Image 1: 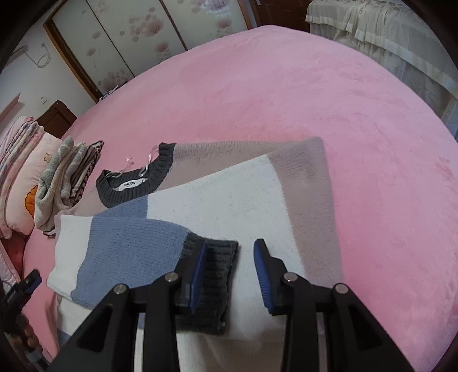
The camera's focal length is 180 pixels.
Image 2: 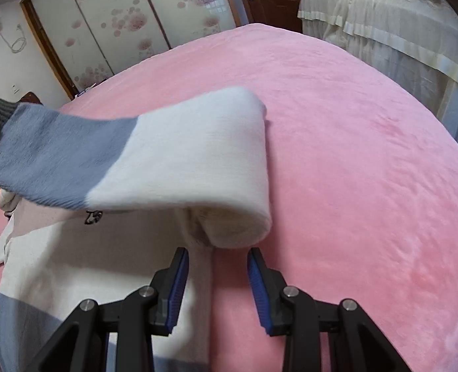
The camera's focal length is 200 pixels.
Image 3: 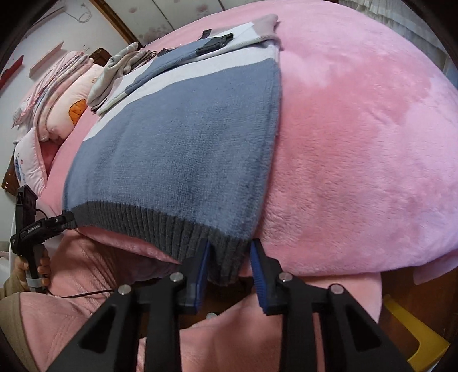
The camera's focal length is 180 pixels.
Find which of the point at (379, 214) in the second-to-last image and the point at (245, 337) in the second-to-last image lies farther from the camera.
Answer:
The point at (379, 214) in the second-to-last image is farther.
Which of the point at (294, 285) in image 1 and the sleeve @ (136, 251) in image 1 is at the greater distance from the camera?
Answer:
The sleeve @ (136, 251) in image 1, by depth.
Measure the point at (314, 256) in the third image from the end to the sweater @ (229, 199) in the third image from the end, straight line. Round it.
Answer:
I'd say 9 centimeters.
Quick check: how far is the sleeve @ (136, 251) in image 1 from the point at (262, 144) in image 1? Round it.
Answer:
Roughly 17 centimeters.
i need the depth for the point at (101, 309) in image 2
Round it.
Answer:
Roughly 6 centimeters.
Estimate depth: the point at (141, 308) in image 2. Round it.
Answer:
Looks like 6 centimeters.
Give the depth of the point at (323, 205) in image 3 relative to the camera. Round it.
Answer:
I'd estimate 10 centimeters.
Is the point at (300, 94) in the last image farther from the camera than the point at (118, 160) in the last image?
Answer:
no
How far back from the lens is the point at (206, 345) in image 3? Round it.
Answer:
Maybe 12 centimeters.
